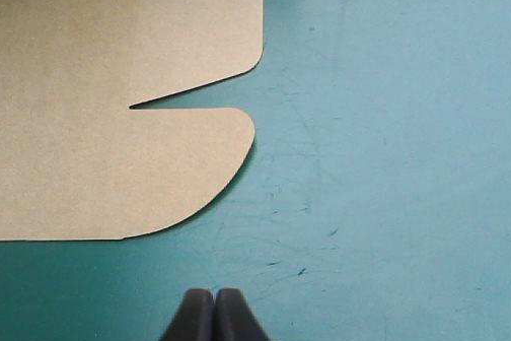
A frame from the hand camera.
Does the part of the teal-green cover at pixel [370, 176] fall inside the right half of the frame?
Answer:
yes
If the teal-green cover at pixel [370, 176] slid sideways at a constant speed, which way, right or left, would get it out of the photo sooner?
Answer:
right
